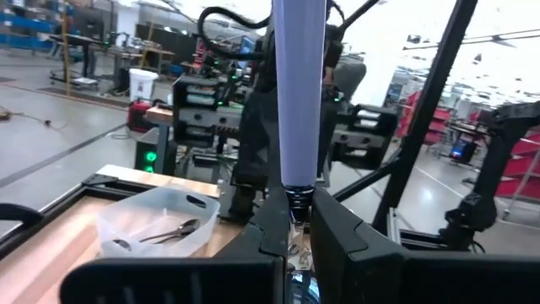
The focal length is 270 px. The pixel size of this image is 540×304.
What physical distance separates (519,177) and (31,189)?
5.469m

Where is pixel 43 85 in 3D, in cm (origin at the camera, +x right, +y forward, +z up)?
(-384.8, 455.4, 115.4)

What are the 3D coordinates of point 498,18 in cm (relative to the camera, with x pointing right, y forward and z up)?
(345.9, 412.8, 207.5)

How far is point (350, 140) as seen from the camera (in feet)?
0.775

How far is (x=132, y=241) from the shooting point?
1.462ft

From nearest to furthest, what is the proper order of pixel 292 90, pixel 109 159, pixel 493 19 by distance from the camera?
pixel 292 90
pixel 109 159
pixel 493 19

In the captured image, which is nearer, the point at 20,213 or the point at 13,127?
the point at 20,213

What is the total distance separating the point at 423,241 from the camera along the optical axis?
29.75 inches

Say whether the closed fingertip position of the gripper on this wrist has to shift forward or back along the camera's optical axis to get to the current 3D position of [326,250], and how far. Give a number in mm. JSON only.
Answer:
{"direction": "back", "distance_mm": 39}

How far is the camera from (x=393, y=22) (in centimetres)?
469.9

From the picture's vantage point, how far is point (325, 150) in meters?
0.218

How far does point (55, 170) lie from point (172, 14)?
3.511 metres

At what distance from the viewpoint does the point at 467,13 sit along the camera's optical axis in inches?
21.94

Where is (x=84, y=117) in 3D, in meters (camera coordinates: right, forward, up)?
(-2.582, 3.739, 0.502)

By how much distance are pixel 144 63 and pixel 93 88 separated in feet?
3.338

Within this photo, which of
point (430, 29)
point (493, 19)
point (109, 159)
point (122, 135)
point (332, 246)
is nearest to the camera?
point (332, 246)

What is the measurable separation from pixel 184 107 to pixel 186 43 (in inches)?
207.29

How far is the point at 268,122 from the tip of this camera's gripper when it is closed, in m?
0.104

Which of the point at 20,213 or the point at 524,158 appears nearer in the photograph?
the point at 20,213

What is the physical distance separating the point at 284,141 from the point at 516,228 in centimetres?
471.8

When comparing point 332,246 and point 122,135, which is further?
point 122,135

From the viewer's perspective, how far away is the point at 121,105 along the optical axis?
15.249 feet

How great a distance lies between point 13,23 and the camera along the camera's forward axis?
470.4cm

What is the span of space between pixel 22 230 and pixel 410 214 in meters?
3.325

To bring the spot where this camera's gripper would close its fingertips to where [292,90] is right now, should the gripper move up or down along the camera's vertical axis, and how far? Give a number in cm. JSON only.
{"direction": "up", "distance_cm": 4.0}

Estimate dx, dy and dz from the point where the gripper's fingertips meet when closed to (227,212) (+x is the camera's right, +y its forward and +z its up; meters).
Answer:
(-0.118, 0.555, -0.122)

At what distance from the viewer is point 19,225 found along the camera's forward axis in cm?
47.5
